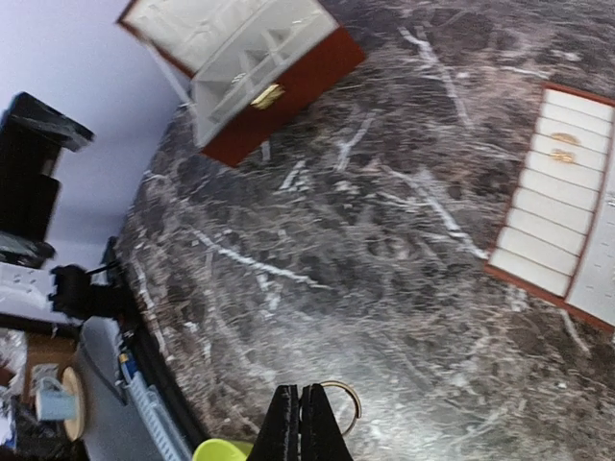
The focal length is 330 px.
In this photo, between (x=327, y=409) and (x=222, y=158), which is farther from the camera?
(x=222, y=158)

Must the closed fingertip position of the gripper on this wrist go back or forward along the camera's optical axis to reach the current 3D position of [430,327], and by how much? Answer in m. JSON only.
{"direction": "forward", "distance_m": 0.134}

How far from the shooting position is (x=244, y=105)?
1.168 feet

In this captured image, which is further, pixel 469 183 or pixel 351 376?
pixel 351 376

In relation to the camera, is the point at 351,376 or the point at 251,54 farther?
the point at 251,54

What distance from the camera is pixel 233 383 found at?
34.0cm

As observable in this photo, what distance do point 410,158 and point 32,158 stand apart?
302 mm

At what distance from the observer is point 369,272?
0.28 meters

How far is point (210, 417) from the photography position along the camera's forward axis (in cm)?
34.8

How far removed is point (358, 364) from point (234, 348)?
156 millimetres

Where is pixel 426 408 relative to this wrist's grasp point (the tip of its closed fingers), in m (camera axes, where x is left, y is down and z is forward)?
(-0.096, 0.081, 0.117)

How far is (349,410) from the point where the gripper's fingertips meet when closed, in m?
0.19

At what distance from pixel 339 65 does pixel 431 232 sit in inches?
8.51

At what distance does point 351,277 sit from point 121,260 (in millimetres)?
537

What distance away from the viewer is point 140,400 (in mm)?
453

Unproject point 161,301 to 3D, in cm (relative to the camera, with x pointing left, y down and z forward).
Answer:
(21.2, 10.8, 47.6)

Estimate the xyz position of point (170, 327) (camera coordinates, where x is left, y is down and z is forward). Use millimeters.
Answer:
(186, 141, 443)

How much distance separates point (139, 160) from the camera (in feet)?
2.23

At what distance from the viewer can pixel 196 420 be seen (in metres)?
0.36

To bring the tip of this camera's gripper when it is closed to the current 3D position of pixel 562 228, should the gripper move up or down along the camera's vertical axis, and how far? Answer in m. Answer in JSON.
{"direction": "up", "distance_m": 0.054}

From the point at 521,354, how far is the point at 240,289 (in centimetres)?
28.9

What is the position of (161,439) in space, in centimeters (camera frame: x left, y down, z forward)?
(20.3, 31.0, 39.5)

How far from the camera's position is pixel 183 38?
0.44 metres

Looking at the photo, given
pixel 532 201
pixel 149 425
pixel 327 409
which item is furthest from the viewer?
pixel 149 425

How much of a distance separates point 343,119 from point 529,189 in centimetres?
20.7

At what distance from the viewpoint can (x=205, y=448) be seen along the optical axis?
10.86 inches

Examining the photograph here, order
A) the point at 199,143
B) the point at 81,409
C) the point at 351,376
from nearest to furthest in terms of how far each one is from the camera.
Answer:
the point at 351,376, the point at 199,143, the point at 81,409
